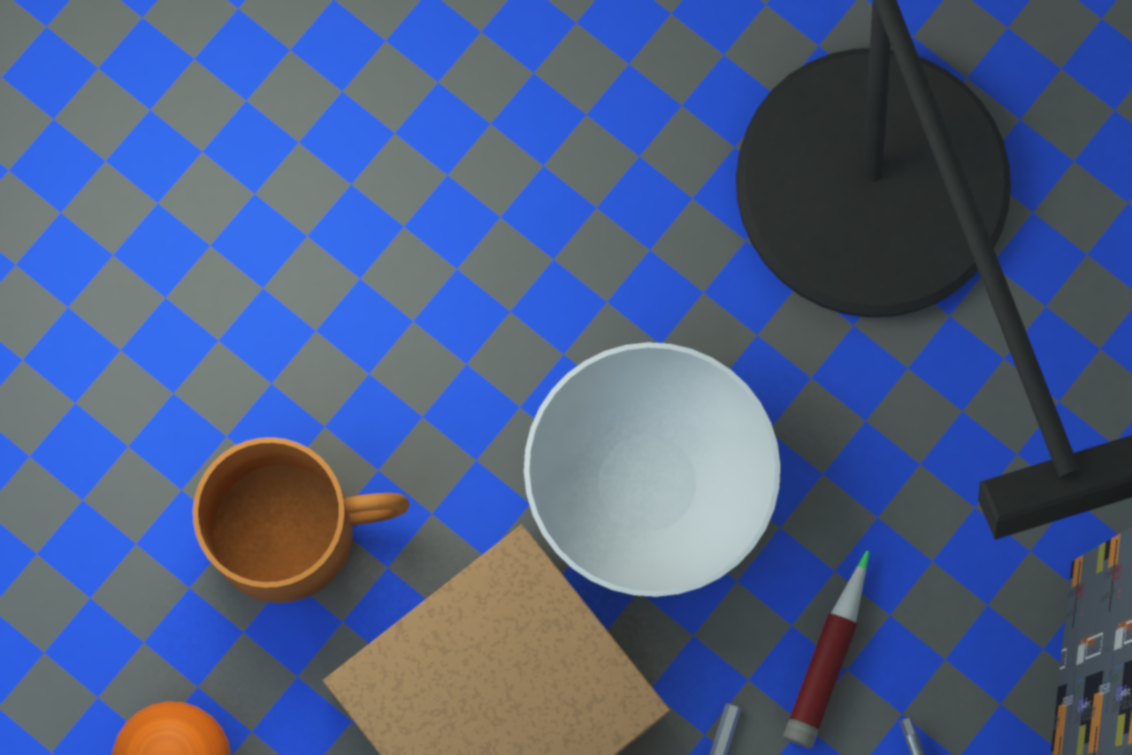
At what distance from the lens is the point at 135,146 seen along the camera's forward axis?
1.772 m

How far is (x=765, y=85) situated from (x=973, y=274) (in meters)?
0.176

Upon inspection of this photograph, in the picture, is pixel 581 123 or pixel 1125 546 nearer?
pixel 1125 546

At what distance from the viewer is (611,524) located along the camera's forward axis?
68.16 inches

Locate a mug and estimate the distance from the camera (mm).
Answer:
[280,519], 1729 mm

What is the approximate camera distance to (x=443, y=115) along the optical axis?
1.779 meters

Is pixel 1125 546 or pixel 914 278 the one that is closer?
pixel 1125 546

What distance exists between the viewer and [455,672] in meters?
1.653

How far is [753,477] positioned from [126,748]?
0.402m

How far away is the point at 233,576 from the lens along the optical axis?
163.4 cm

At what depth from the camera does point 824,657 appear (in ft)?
5.599

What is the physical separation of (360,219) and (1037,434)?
17.18 inches

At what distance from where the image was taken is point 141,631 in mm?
1719

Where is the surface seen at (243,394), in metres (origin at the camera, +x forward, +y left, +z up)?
(1.746, 0.197, -0.011)

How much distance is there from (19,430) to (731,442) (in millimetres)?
433

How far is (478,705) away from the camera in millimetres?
1650

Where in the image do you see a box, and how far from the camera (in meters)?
(499, 668), 1.654 meters

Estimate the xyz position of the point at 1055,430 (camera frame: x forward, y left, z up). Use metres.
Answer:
(1.491, -0.255, -0.027)
